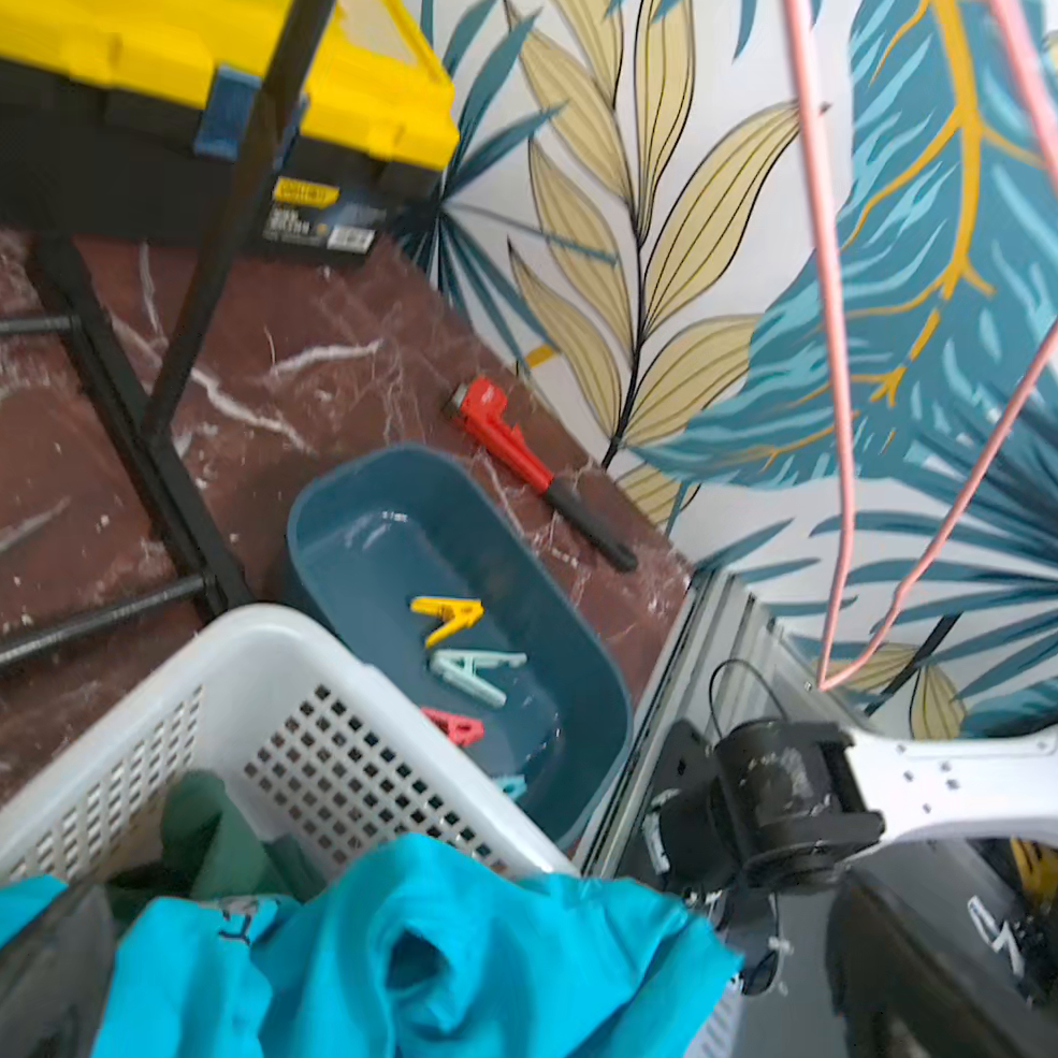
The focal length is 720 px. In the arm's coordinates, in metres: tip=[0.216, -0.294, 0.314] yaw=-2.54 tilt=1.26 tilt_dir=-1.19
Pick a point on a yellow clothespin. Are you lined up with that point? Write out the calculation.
Yellow clothespin: at (454, 610)
Where the gripper would land if it went straight down: (152, 1043)
Error right in the image ≈ 0.174 m
Error up in the image ≈ 0.258 m
Image right, in the arm's axes = (cos(yaw), sin(yaw)) = (cos(-2.54), sin(-2.54)) = (-0.824, -0.566)
Image up, in the arm's axes = (-sin(yaw), cos(yaw)) = (0.566, -0.824)
Move = error right · image right + error up · image up = 0.174 · (-0.824, -0.566) + 0.258 · (0.566, -0.824) = (0.003, -0.311) m
New position = tip + move = (0.216, -0.294) + (0.003, -0.311) = (0.219, -0.605) m
Length of the move = √(0.003² + (-0.311)²) = 0.311 m
Lined up (within 0.02 m)? 0.311 ≥ 0.02, so no
